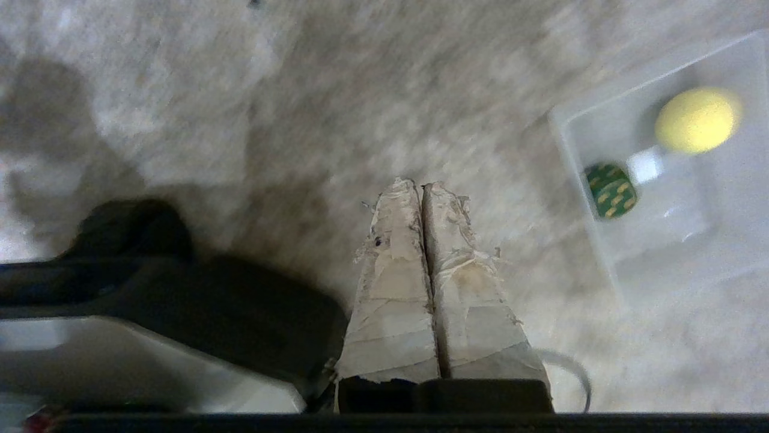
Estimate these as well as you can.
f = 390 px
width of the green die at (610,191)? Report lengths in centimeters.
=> Best guess: 4.5 cm.
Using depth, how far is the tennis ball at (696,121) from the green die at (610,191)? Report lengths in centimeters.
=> Just about 10.1 cm.
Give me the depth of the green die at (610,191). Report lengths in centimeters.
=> Maybe 42.6 cm.
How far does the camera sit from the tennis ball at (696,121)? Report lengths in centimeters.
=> Depth: 38.7 cm.
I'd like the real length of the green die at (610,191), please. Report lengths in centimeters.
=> 6.4 cm or so.
